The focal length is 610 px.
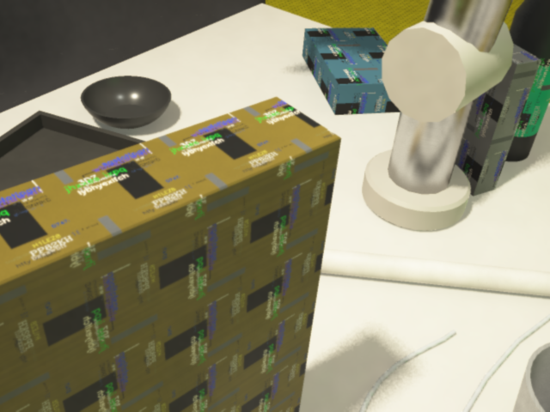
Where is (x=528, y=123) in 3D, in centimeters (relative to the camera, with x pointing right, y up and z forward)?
(32.7, 10.7, 77.6)

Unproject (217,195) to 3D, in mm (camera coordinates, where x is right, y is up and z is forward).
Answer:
(-24, 5, 264)

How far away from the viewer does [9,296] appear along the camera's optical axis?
21.9 centimetres

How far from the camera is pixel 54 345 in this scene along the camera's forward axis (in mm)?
247

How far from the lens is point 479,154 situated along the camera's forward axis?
717 millimetres

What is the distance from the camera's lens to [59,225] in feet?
0.78

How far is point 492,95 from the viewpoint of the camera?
2.218 feet

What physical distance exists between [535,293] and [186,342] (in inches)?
16.94

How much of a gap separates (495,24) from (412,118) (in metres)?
0.13

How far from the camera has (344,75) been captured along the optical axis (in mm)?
870

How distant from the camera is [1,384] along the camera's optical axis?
0.783ft

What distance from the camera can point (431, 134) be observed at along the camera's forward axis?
0.64 meters

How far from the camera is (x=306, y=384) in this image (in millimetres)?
520

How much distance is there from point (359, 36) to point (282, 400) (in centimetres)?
70.7

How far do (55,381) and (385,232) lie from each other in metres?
0.48

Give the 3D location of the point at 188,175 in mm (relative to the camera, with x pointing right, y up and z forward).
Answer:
(-37, 13, 269)

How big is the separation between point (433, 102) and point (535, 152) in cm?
32.1
